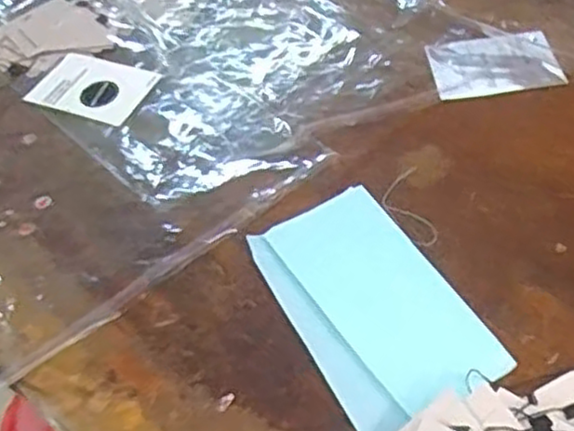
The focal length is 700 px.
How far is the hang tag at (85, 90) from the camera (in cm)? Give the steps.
Opposite edges: (24, 100), (161, 75)
True span ≈ 11.2 cm
Span in pixels = √((161 − 24)² + (100 − 75)²) = 139 px
Depth = focal length × true span ÷ span in pixels = 700 × 11.2 ÷ 139 = 56.4 cm
